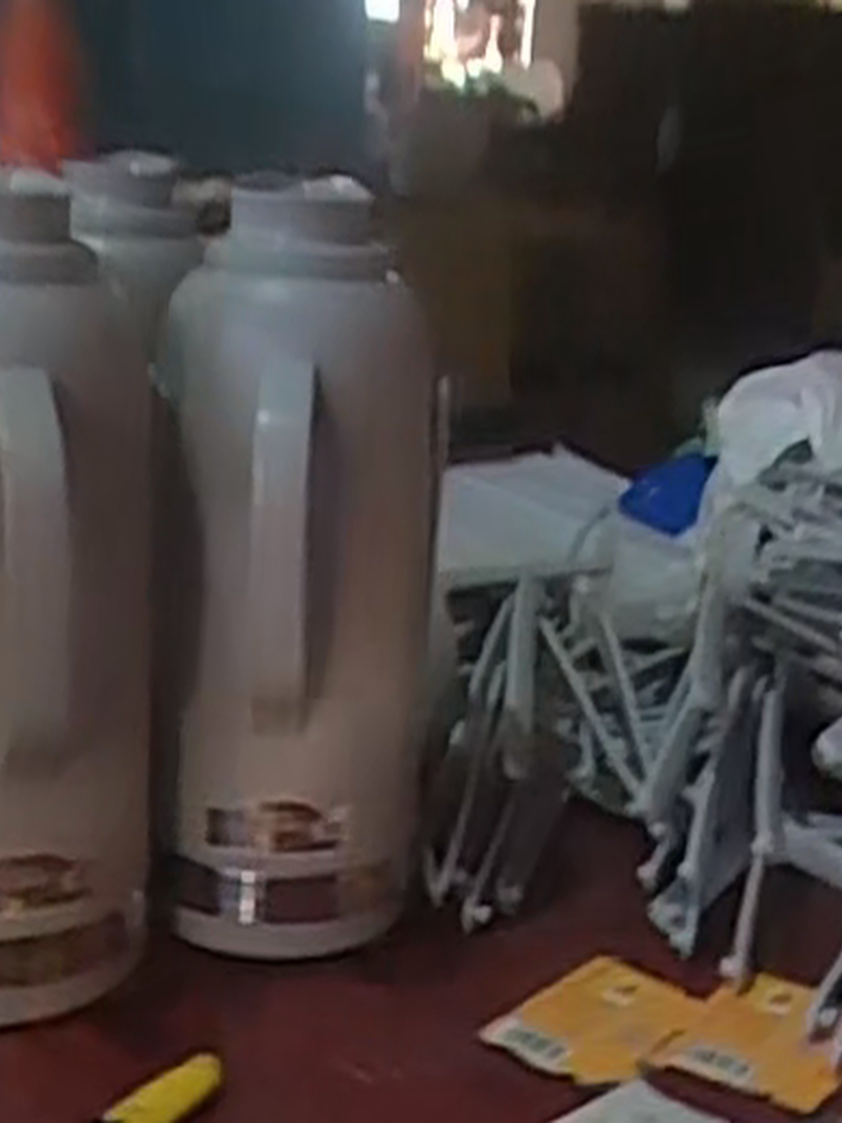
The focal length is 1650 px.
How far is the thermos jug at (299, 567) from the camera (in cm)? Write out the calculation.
Edges: (299, 177), (309, 957)
Real span ≈ 39.1 cm
Apparent span = √((309 - 299)² + (957 - 177)²) = 780 px
Depth = focal length × real span / apparent span = 1650 × 39.1 / 780 = 82.7 cm
